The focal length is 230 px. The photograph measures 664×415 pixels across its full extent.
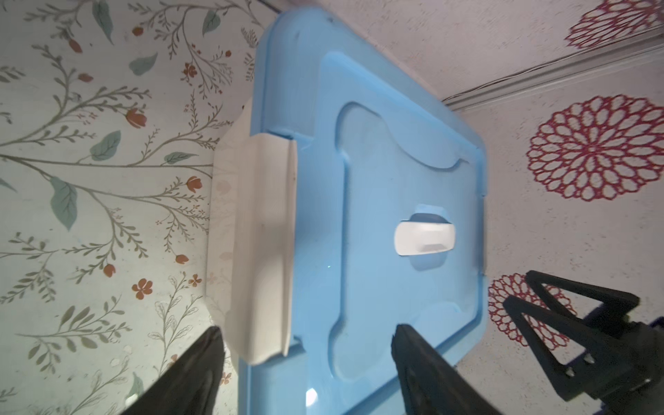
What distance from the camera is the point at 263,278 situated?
0.100 meters

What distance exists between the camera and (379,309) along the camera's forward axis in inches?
6.17

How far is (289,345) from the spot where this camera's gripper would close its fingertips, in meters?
0.021

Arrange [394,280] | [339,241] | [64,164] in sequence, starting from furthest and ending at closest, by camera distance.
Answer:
[64,164] → [394,280] → [339,241]

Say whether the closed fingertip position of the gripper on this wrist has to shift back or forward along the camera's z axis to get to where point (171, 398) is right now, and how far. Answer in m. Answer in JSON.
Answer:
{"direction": "back", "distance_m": 0.034}

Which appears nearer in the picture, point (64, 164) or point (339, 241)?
point (339, 241)

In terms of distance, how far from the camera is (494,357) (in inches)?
24.80

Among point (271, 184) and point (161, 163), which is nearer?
point (271, 184)

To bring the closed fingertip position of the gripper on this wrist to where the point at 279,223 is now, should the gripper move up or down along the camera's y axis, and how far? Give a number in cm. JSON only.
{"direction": "up", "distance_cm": 4.3}

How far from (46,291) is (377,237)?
25.8cm

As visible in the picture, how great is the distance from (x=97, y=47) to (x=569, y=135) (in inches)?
33.18

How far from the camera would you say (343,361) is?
0.440 feet

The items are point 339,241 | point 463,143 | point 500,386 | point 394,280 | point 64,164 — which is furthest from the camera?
point 500,386

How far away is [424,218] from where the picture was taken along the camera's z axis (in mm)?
200

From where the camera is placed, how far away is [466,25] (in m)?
0.426

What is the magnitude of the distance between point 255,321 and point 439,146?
216mm

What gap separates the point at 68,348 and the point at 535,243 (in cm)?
84.8

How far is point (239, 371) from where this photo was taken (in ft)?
0.341

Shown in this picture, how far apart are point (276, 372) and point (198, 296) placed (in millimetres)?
186

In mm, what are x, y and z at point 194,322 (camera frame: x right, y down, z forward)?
(-125, 117, 248)

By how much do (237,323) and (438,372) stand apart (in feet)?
0.262

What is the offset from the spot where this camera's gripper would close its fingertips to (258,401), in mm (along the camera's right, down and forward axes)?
(-22, 27, 4)

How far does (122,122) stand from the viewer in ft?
0.700

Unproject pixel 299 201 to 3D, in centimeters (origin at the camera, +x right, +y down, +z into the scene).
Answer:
(-0.6, -0.2, 11.5)

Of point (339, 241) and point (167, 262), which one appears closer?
point (339, 241)

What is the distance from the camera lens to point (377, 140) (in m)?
0.158

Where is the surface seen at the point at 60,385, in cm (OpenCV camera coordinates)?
(-20.2, 13.6, 18.5)
